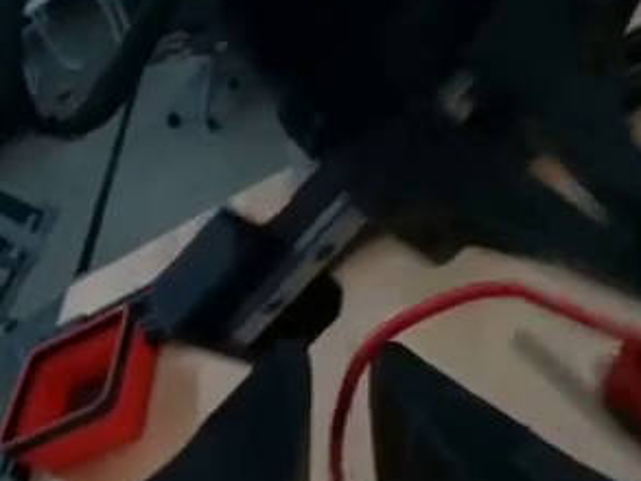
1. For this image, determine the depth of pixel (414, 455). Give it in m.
Approx. 0.083 m
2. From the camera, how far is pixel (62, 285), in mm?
Approx. 2672 mm
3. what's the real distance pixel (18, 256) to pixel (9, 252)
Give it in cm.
Approx. 2.9 cm
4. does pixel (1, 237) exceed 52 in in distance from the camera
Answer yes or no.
Yes
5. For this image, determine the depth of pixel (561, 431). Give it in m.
Approx. 0.367 m
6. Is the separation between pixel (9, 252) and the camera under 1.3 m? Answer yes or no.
No
